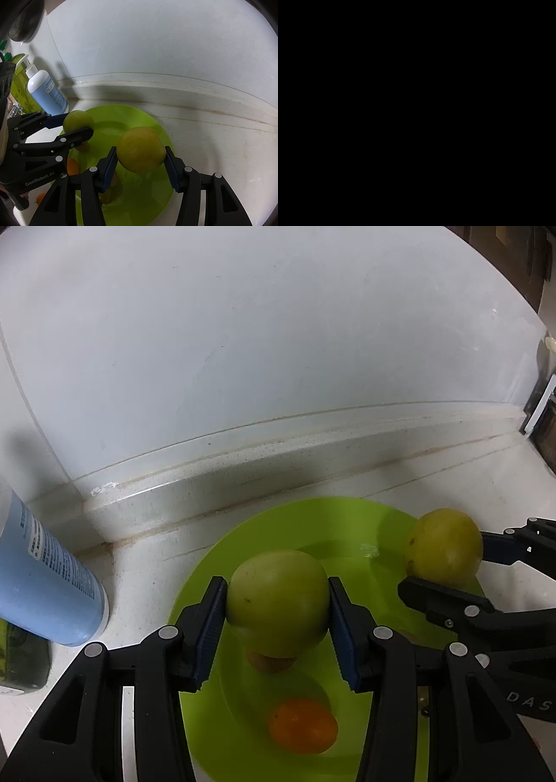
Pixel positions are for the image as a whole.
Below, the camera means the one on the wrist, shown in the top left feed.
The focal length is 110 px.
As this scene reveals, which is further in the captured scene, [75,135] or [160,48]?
[160,48]

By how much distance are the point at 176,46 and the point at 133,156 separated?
15.7 cm

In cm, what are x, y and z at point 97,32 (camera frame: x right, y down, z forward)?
(-7.0, -14.2, 12.1)

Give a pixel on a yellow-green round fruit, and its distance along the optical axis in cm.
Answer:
(141,149), 8.9 cm

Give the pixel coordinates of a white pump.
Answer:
(47, 90)

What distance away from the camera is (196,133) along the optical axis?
17.3 centimetres

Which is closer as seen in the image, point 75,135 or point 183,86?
point 75,135

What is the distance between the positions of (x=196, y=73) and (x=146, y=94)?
0.100m

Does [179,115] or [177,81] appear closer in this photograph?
[177,81]

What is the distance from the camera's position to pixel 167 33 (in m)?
0.112

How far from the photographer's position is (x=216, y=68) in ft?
0.430

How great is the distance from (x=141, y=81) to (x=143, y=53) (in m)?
0.056

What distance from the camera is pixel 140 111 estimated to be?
182 mm

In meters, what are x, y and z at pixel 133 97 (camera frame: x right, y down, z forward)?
(-0.013, -0.046, 0.214)

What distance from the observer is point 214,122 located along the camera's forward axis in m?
0.180

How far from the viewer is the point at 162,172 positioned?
0.128 metres

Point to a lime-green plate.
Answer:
(157,131)

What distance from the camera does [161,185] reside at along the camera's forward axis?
0.118m

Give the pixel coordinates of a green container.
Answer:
[19,83]

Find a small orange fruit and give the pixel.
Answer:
[40,197]

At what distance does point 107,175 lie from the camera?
2.97 inches

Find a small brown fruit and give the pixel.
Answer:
(83, 147)

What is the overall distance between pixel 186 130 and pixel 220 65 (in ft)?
0.435
